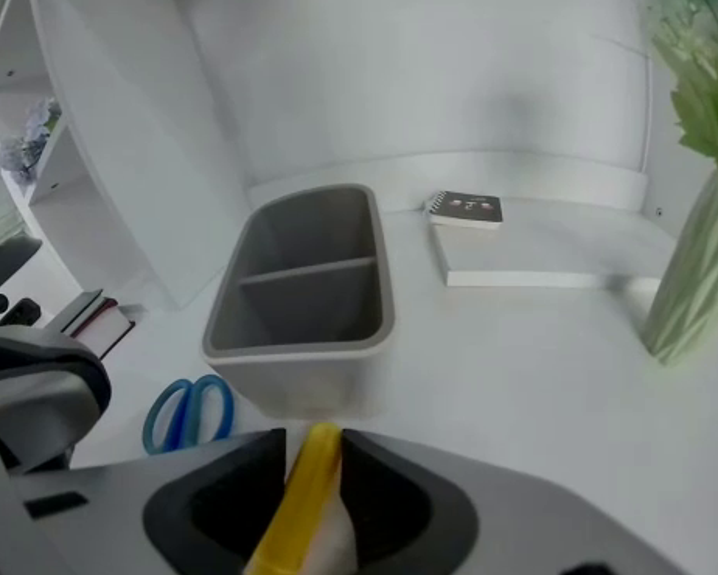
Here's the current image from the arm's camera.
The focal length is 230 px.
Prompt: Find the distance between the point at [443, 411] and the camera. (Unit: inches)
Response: Around 4.7 inches.

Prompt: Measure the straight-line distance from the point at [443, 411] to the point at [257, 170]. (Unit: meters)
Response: Just about 0.428 meters.

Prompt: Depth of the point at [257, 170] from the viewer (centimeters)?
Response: It's about 36.5 centimeters away.

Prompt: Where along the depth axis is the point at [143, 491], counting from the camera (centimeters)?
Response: Roughly 2.8 centimeters from the viewpoint.

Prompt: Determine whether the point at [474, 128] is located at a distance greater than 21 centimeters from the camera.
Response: Yes.

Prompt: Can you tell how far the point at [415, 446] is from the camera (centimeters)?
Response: I'd estimate 8.2 centimeters.

